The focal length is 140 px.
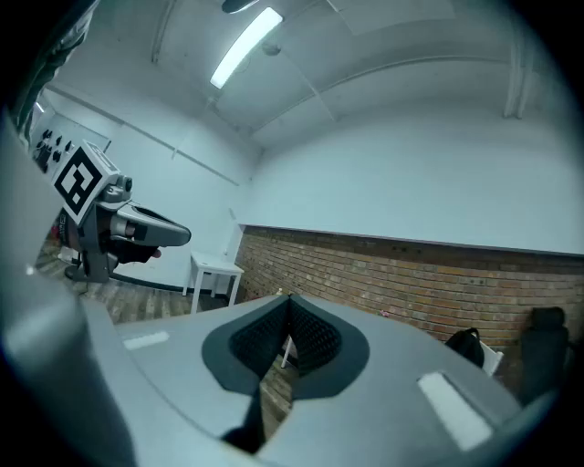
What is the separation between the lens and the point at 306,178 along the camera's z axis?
1624 millimetres

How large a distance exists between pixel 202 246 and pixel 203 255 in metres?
0.320

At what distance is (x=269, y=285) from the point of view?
1670 millimetres

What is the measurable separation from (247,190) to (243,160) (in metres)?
0.612

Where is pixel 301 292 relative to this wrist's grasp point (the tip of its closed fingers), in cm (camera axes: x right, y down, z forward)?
(10.0, 60.2, 124.3)

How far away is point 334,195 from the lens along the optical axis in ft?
4.233

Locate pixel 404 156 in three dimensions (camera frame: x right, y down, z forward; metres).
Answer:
(0.977, -0.636, 0.919)

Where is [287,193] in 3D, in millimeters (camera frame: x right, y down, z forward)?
(-61, -463, 1761)

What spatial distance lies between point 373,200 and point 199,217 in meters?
2.395

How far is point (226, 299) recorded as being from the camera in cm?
219.4

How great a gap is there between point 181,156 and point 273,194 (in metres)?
1.641

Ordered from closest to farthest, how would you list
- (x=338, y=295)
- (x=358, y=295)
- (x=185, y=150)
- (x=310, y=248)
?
1. (x=358, y=295)
2. (x=338, y=295)
3. (x=310, y=248)
4. (x=185, y=150)

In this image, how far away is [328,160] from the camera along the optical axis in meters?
1.475

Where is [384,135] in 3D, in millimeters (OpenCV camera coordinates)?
(939, -959, 1087)

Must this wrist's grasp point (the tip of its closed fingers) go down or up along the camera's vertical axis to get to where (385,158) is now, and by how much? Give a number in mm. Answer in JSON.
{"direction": "up", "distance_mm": 703}

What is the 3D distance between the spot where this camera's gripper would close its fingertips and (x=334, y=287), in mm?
1216

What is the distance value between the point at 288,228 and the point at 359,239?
77.3cm

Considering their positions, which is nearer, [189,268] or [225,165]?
[189,268]

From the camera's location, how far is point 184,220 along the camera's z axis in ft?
6.006

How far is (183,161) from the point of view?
1.715m

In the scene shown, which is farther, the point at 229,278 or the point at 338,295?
the point at 229,278

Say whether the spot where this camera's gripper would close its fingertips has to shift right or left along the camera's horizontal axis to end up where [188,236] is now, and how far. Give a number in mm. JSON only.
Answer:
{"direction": "left", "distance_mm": 144}

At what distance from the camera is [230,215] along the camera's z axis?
2.389m

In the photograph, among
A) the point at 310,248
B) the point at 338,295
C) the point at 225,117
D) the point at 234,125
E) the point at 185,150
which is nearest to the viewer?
the point at 338,295

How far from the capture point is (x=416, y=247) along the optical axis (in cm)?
83.1

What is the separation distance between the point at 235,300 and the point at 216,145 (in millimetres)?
2716

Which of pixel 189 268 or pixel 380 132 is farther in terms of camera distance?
pixel 189 268
